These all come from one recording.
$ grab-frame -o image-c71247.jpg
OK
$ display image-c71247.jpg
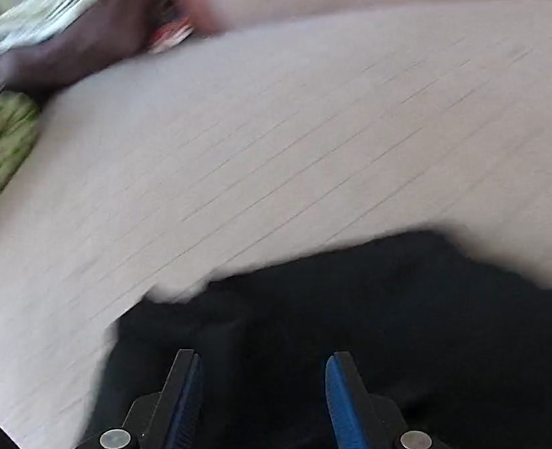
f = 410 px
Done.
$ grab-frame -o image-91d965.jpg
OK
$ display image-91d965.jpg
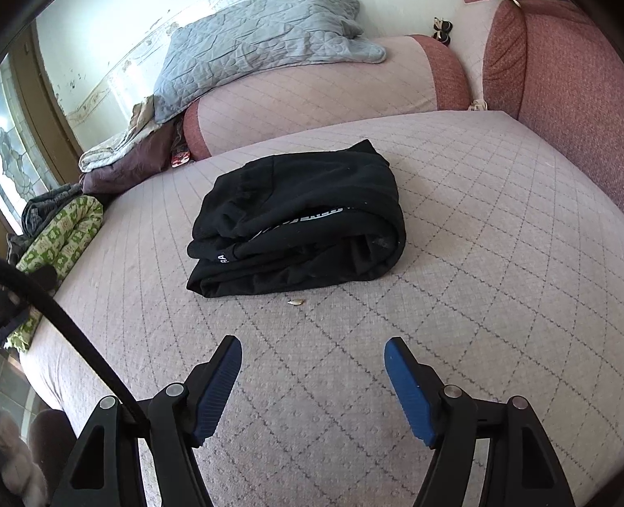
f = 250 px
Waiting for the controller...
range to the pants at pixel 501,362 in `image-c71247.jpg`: 159 millimetres
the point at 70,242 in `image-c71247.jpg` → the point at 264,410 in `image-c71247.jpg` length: 325 millimetres
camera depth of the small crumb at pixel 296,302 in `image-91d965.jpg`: 192 millimetres
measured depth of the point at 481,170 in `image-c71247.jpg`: 262 millimetres
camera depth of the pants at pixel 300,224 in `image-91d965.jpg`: 176 millimetres
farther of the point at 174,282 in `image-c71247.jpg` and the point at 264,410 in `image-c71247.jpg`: the point at 174,282 in `image-c71247.jpg`
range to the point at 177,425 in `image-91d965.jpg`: 53 millimetres
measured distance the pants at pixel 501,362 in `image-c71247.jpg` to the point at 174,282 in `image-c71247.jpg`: 242 millimetres
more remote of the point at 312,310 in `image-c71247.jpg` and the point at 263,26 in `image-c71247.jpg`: the point at 263,26 in `image-c71247.jpg`
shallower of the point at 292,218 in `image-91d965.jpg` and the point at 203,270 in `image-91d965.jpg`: the point at 292,218 in `image-91d965.jpg`
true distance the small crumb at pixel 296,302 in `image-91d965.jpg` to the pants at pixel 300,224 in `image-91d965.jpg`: 60 millimetres
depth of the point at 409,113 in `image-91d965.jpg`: 515 millimetres
